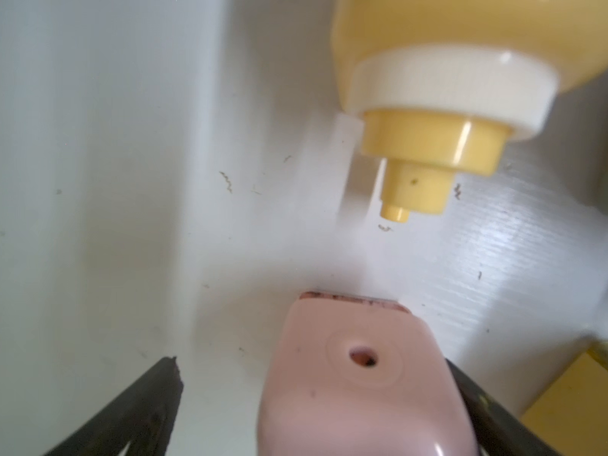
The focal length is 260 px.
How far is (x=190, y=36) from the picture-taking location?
11.1cm

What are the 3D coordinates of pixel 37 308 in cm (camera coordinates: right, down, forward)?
(-17.5, 5.0, 16.8)

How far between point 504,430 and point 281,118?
4.70 inches

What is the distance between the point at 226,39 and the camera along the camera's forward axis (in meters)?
0.11

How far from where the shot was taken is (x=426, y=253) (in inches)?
4.56

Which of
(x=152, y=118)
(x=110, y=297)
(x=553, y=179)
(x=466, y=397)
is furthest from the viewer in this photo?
(x=110, y=297)

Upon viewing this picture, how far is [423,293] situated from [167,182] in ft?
0.45

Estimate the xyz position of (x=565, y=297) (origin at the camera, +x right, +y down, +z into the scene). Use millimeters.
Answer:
(115, 28, 110)

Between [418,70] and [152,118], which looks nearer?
[418,70]

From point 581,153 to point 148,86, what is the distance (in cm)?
18.5

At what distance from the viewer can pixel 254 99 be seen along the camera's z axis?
0.11 m

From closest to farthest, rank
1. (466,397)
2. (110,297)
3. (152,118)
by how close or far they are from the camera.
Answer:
(466,397) → (152,118) → (110,297)

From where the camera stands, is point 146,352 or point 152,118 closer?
point 152,118

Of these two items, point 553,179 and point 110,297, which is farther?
point 110,297

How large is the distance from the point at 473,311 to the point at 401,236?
48 millimetres

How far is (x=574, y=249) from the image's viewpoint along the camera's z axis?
105mm

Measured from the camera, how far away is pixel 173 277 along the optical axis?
0.465 feet

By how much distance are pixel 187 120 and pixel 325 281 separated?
0.321 feet

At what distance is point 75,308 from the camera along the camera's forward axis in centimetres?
16.2

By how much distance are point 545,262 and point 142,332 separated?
0.21m

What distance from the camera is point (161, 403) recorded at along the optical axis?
8.1 cm

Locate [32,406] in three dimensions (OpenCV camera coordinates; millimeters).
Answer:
(-205, 126, 193)

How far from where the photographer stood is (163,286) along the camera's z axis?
144 millimetres
